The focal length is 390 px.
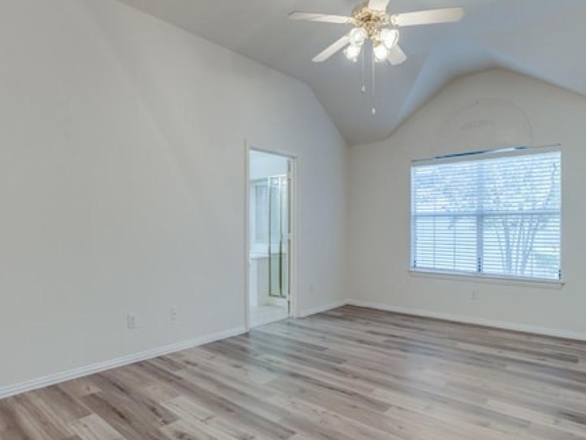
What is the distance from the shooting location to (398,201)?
5.74 m

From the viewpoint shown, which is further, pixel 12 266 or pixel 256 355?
pixel 256 355

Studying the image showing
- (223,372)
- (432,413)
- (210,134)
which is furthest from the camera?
(210,134)

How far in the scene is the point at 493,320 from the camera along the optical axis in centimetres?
493

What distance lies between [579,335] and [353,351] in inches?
100

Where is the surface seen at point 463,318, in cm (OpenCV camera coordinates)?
(213, 126, 514)

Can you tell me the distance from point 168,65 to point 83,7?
0.82 m

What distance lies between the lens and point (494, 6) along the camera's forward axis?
3592 mm

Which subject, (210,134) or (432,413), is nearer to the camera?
(432,413)

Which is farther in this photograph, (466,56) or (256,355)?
(466,56)

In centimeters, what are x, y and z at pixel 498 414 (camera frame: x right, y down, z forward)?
(131, 126, 262)

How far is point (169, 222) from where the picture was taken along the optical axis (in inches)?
146

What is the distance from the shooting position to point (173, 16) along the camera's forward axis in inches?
142

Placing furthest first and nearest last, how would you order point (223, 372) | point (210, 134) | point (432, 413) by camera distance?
point (210, 134) > point (223, 372) > point (432, 413)

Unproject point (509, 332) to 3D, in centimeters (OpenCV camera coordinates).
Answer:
(245, 129, 469)

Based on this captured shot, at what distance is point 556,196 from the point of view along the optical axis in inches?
182

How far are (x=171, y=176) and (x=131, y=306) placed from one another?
1.26 m

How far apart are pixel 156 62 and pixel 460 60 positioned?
3347mm

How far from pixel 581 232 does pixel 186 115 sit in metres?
4.31

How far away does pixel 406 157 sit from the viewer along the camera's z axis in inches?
223

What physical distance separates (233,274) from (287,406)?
194 centimetres

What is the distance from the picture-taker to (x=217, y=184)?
4138mm

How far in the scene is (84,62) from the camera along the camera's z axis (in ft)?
10.2
